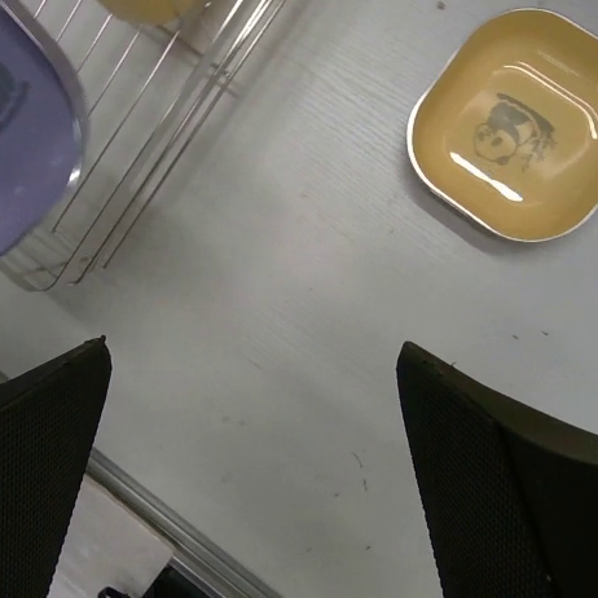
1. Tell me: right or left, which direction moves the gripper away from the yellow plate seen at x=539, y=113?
left
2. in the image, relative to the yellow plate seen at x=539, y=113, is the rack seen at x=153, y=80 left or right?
left
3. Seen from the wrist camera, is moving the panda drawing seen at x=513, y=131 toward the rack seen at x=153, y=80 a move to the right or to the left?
left
